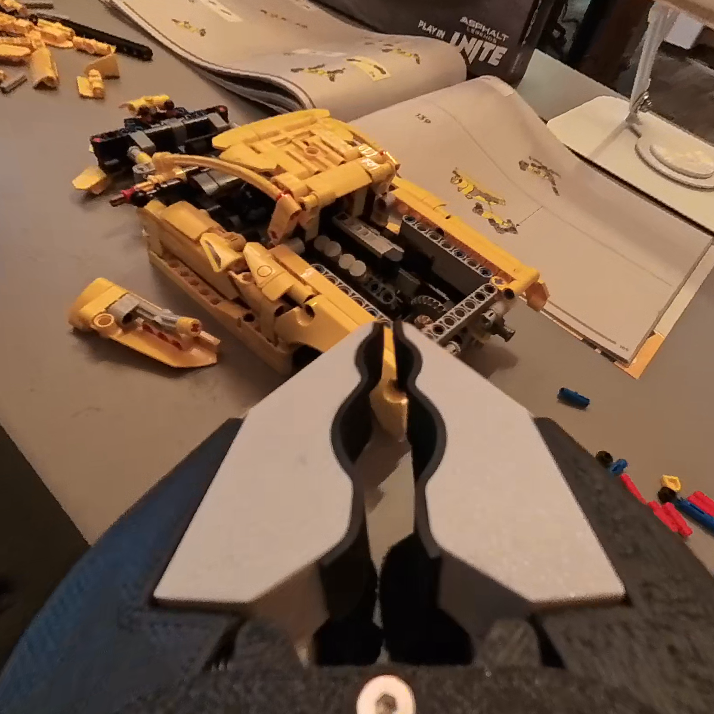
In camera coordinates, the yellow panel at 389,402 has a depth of 0.177 m.
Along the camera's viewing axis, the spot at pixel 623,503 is 0.073 m out.
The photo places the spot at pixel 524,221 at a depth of 0.337 m.
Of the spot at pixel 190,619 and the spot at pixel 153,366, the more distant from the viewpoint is the spot at pixel 153,366.
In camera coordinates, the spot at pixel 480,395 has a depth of 0.100 m.
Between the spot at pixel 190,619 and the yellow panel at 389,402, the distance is 0.121 m.
